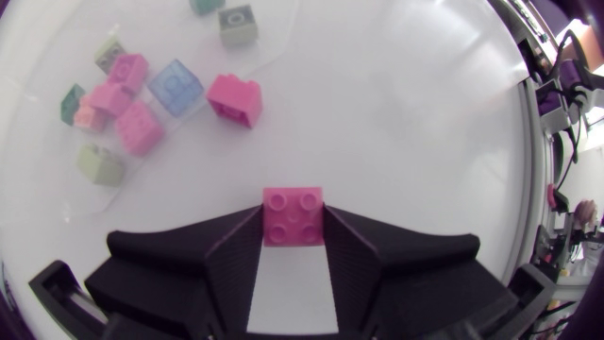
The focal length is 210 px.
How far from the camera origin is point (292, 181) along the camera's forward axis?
147 millimetres

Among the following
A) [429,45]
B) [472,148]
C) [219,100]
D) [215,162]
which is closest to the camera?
[219,100]

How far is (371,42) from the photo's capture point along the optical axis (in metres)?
0.18

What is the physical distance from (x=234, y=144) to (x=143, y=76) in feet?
0.37

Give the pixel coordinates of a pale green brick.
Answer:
(99, 162)

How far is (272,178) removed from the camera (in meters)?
0.15

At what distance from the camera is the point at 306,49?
174 mm

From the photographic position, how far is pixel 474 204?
15.4cm

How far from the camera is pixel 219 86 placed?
0.413ft

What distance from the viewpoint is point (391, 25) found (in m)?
0.19

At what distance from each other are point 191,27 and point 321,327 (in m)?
0.29

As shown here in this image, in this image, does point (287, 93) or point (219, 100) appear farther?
point (287, 93)

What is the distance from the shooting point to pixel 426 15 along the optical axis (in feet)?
0.69

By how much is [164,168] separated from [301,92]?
0.400 feet

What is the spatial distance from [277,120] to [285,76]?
0.128ft

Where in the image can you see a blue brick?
(176, 85)

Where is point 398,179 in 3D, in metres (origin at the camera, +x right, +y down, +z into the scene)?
(0.083, 0.020, 0.153)

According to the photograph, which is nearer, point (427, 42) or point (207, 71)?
point (207, 71)

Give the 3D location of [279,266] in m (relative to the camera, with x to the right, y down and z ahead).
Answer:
(-0.009, 0.078, 0.133)
